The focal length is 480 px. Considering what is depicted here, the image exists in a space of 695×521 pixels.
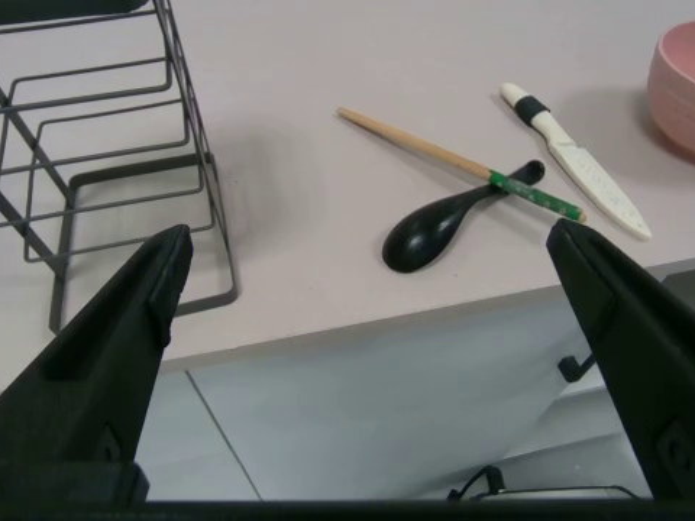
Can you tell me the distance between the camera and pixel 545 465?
97.3 cm

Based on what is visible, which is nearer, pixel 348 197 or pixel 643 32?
pixel 348 197

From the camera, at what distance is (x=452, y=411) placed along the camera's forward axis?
0.517 m

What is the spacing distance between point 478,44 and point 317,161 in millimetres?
288

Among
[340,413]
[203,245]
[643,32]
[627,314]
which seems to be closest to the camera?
[627,314]

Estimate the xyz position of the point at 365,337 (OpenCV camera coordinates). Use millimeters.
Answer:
(11, 50, 306)

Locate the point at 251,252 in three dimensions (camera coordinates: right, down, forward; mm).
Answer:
(-70, -5, 340)

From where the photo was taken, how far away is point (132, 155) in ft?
1.352

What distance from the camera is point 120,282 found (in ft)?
0.328

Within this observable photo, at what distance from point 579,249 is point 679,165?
0.375 meters

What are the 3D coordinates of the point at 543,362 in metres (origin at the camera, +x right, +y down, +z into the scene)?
(0.192, 0.101, 0.467)

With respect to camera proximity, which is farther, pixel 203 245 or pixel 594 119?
pixel 594 119

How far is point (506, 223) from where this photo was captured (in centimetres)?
35.7

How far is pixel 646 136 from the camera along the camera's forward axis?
435mm

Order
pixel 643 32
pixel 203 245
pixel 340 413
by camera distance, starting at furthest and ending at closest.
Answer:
pixel 643 32
pixel 340 413
pixel 203 245

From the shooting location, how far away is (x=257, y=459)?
0.496 meters

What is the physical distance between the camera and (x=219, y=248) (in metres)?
0.337

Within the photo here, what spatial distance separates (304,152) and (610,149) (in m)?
0.270

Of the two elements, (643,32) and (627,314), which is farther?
(643,32)

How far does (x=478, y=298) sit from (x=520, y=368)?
0.631ft

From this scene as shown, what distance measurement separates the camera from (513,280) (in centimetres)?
32.2

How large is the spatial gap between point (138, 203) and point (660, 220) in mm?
404

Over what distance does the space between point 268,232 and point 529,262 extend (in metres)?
0.188
